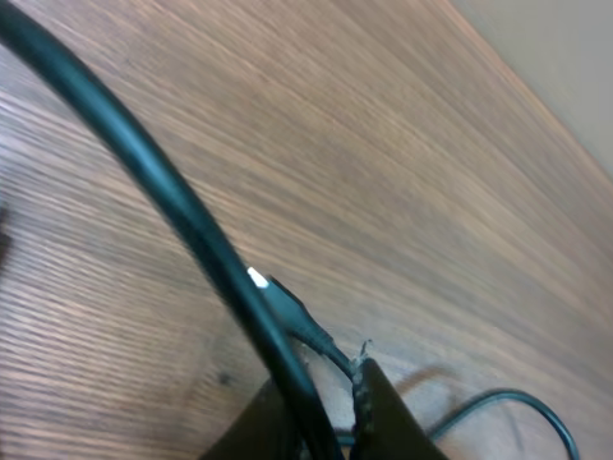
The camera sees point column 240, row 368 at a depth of 16.7 cm.
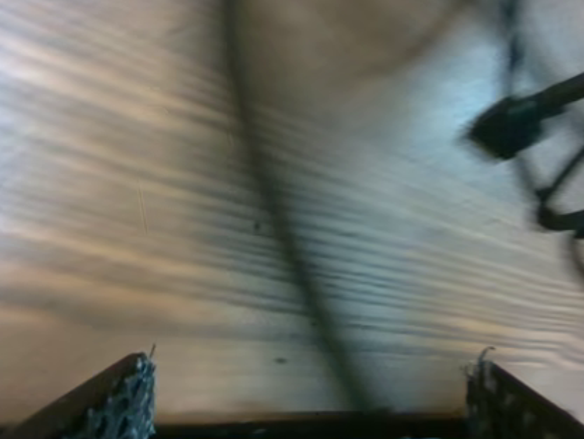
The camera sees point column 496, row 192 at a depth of 27.0 cm.
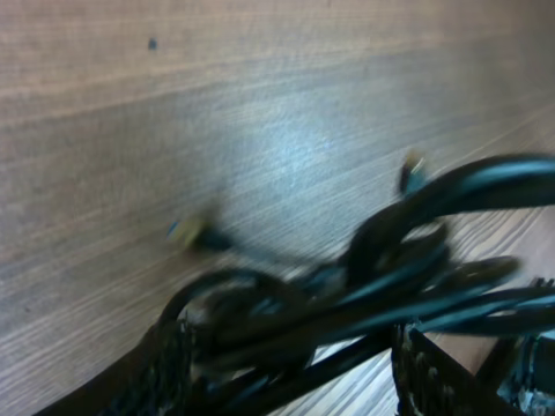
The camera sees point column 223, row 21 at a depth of 22.3 cm.
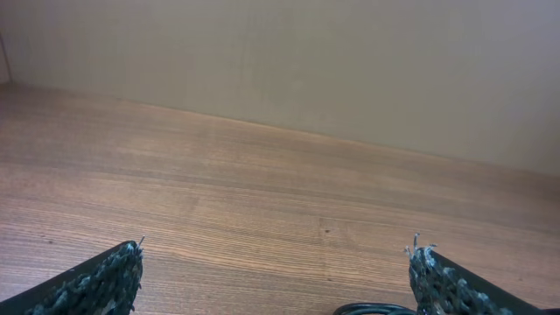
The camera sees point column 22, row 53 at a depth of 55.5 cm.
